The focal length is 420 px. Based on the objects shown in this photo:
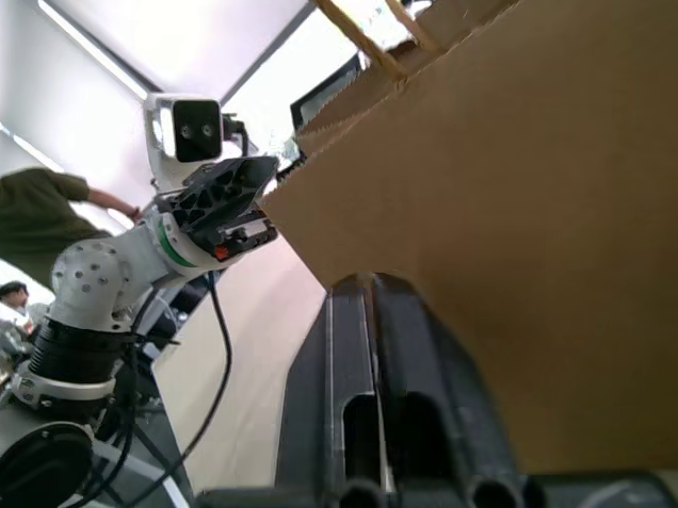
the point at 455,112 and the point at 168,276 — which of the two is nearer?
the point at 455,112

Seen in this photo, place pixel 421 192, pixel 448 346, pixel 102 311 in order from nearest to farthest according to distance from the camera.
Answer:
pixel 448 346 < pixel 421 192 < pixel 102 311

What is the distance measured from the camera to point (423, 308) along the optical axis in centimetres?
7.7

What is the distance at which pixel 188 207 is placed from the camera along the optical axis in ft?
0.853

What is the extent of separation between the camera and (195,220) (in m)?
0.256

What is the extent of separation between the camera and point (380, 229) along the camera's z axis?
0.108m

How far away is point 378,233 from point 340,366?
0.049m

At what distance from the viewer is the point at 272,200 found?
0.398ft

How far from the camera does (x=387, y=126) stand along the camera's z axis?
9.4cm

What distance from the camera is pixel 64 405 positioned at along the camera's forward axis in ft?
0.921

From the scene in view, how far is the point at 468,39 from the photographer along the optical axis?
8.3 cm

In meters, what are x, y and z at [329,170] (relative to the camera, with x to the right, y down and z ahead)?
(-0.002, -0.021, 0.107)

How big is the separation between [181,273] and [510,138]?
0.257 meters

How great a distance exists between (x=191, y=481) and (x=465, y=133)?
0.342 meters

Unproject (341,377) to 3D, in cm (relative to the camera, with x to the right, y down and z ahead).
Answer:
(0.0, 1.9, 6.5)

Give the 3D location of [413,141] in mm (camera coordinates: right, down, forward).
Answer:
(17, -25, 94)

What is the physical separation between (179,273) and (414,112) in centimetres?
24.8

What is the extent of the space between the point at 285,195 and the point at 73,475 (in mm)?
288

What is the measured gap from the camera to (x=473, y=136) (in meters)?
0.092

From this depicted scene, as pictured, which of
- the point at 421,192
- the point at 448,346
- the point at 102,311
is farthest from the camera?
the point at 102,311

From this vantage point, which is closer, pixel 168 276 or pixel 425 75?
pixel 425 75

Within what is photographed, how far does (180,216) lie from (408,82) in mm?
204
